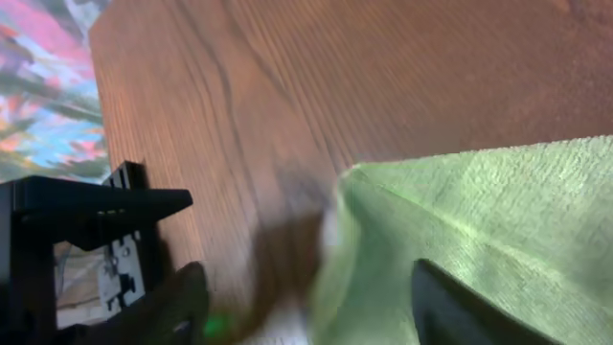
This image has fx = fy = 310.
the cloth at [479, 211] depth from viewpoint (cm):
18.7
shallower of the point at [455, 288] and the point at [184, 18]:
point at [455, 288]
measured depth of the point at [266, 273] (cm):
25.6
estimated depth of the point at [553, 290] (cm):
16.3
depth of the point at [558, 69] (cm):
18.2
straight-line distance the point at [553, 290] to the cloth at [479, 211] (cm):
5.3
